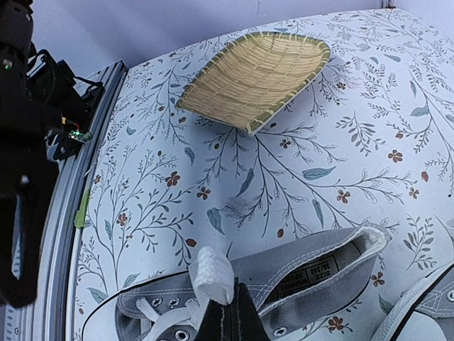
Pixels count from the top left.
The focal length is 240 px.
Operator: Determine whether the woven basket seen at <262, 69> is within 17 centimetres of the end-effector fingertips. Yes or no?
Robot: No
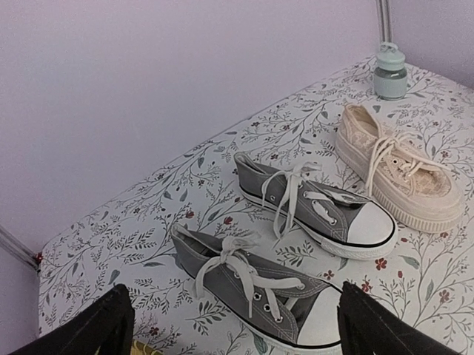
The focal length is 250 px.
Operator: Determine whether the cream shoe seen at <412, 185> is within 15 centimetres of the end-effector fingertips. Yes or no?
Robot: No
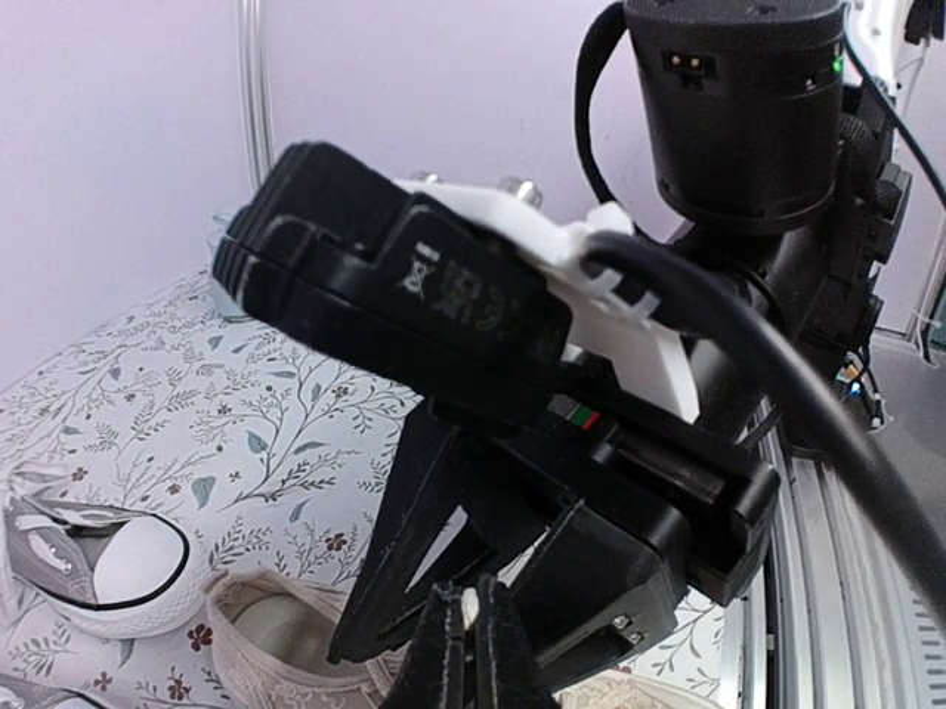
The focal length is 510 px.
Operator: Determine whether the shoe seen at <70, 550> is within 12 centimetres of the end-effector fingertips. Yes or no?
Robot: No
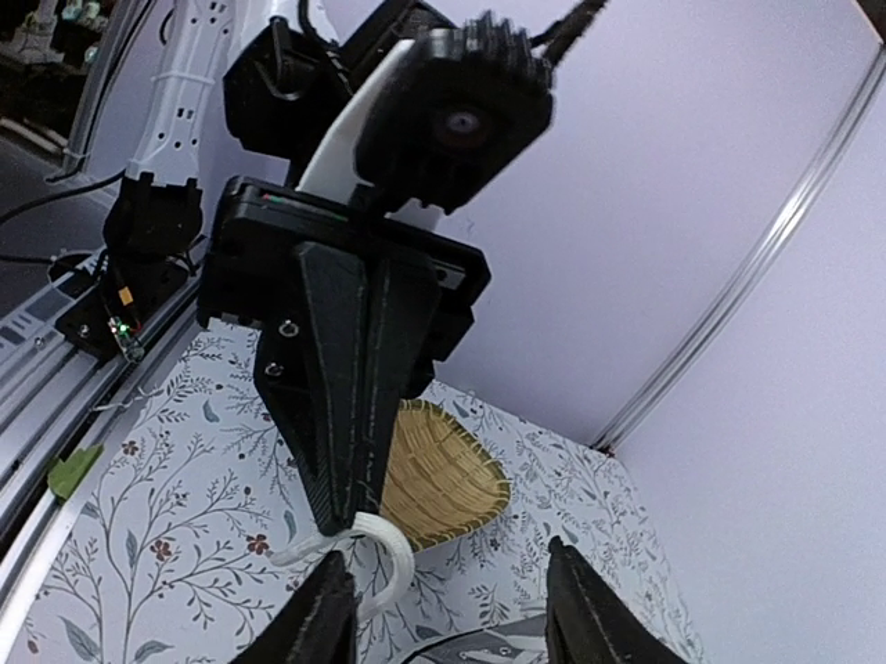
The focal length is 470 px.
Operator: Determine whether the woven basket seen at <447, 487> is within 20 centimetres of the end-effector fingertips. Yes or no?
Robot: No
